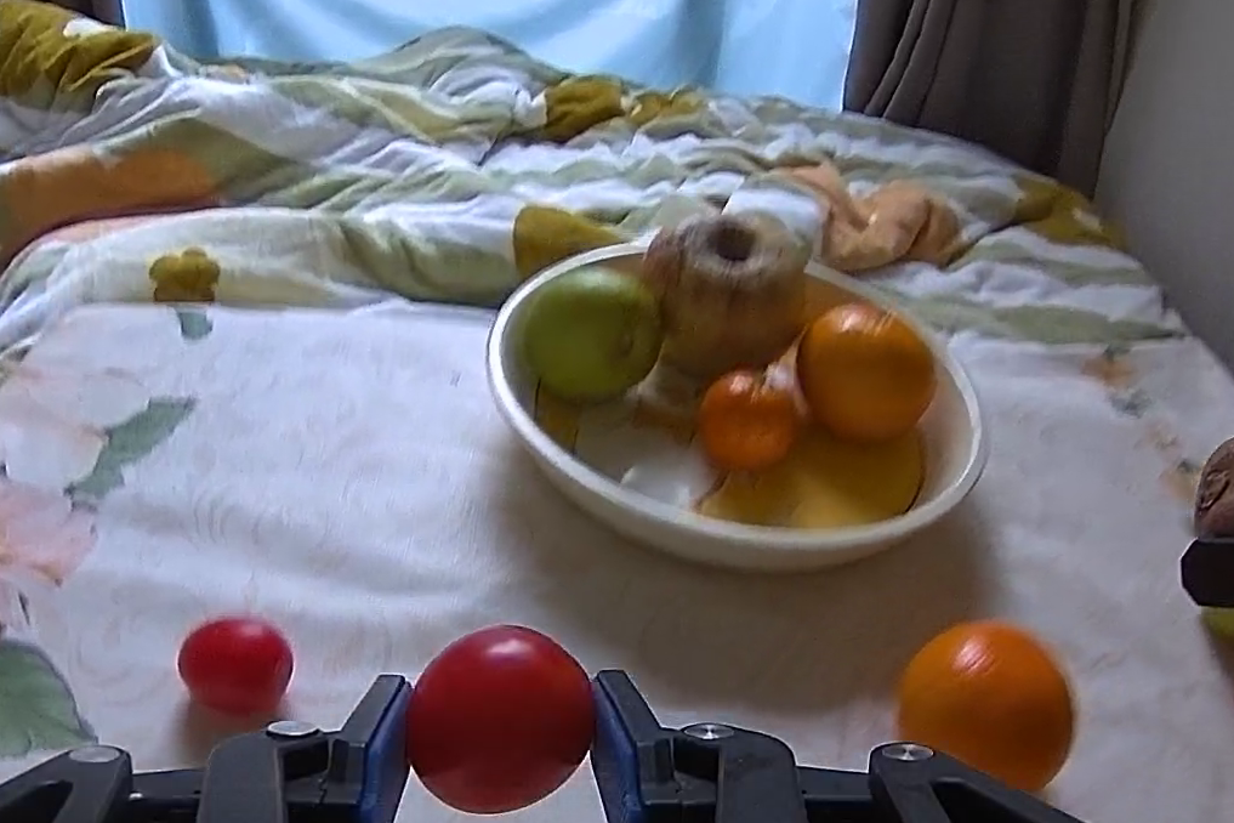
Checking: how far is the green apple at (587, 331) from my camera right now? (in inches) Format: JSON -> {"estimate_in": 13.3}
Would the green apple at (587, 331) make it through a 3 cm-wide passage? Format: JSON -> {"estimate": false}
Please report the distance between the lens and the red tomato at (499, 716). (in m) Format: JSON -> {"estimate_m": 0.125}
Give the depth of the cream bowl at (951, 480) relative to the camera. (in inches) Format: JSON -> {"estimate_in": 11.9}
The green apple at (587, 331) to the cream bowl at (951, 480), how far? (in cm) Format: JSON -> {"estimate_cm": 14.7}
